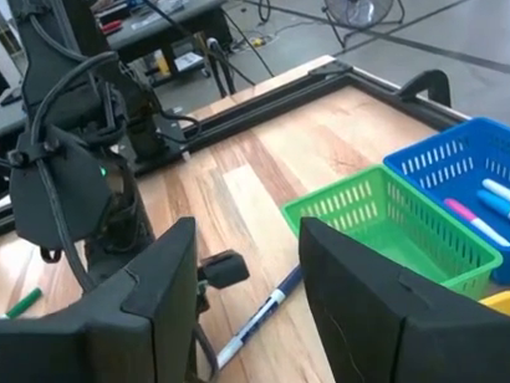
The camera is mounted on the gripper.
<question>To measure how far the blue-capped marker at x=494, y=202 is from the gripper, holding the tape's zero end at the blue-capped marker at x=494, y=202, which way would the tape run as seen from the camera, right or left?</question>
<answer>left</answer>
<question>To move the blue-capped marker at x=494, y=202 to the centre of the picture, should it be slid left or right?</question>
<answer>left</answer>
